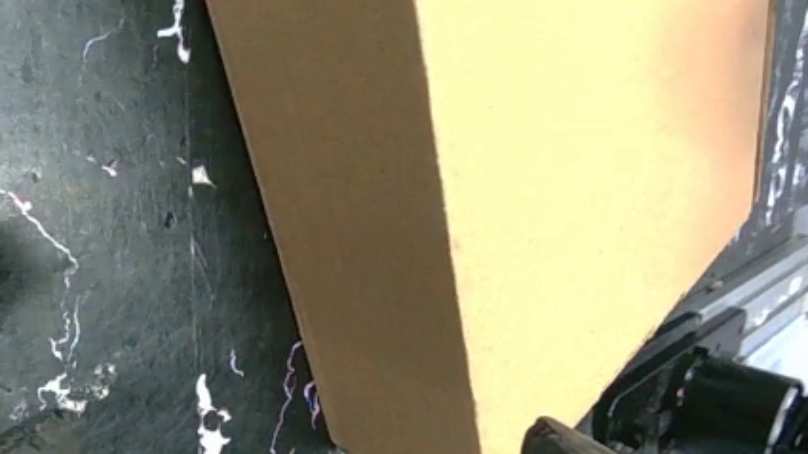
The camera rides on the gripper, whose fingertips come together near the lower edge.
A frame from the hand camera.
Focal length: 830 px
jaw tips to the brown corrugated cardboard box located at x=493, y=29 forward along the approach axis: 7.1 centimeters.
the brown corrugated cardboard box horizontal side vs hand: Right.
